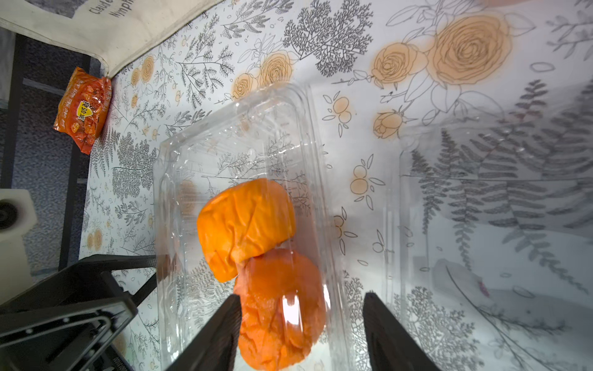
Let me know the depth of the spot at (385, 42).
Answer: Relative to the camera, the spot at (385, 42) sits at a depth of 151 mm.
Let me know the depth of the spot at (313, 146).
Answer: Relative to the camera, the spot at (313, 146) sits at a depth of 175 mm.
Let me know the depth of the spot at (489, 355).
Answer: Relative to the camera, the spot at (489, 355) sits at a depth of 114 mm.
Let me know the depth of the spot at (130, 156).
Answer: Relative to the camera, the spot at (130, 156) sits at a depth of 341 mm.
Let me know the depth of the spot at (214, 246).
Answer: Relative to the camera, the spot at (214, 246) sits at a depth of 143 mm.
Let me know the depth of the spot at (212, 300).
Answer: Relative to the camera, the spot at (212, 300) sits at a depth of 226 mm.
